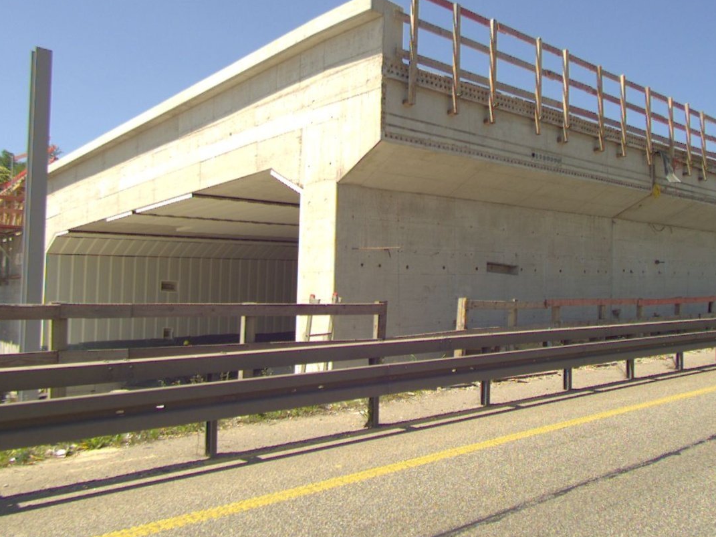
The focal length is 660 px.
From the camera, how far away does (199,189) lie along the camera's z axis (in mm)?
15960

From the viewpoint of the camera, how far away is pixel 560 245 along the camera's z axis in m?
17.0

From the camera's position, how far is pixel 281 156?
43.9 feet

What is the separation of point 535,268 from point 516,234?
1.12 meters

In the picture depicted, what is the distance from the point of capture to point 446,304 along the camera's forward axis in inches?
549

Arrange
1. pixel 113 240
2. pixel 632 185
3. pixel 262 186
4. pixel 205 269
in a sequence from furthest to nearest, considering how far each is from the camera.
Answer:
pixel 205 269, pixel 113 240, pixel 632 185, pixel 262 186

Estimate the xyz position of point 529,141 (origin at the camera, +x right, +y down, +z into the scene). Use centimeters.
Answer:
(360, -258, 1421)

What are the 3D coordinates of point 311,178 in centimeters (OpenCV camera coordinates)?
(-89, -163, 1261)

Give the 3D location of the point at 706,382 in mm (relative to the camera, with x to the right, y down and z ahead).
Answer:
(5482, 1724, 10659)

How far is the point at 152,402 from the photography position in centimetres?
2194

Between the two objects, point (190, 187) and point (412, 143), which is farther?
point (190, 187)

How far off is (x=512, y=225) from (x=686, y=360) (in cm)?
454

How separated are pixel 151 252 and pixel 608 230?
57.9ft

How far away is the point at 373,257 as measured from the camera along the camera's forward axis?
12.6 metres

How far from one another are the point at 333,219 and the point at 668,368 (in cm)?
664

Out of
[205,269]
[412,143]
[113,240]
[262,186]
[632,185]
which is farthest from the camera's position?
[205,269]

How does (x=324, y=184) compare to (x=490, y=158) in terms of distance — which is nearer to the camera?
(x=324, y=184)

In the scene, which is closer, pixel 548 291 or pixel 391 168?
pixel 391 168

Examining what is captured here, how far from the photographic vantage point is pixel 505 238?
1544 centimetres

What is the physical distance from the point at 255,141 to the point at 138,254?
14513 millimetres

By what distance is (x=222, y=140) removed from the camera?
49.9ft

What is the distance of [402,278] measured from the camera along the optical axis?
13.1 meters

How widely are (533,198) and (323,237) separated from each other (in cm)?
603
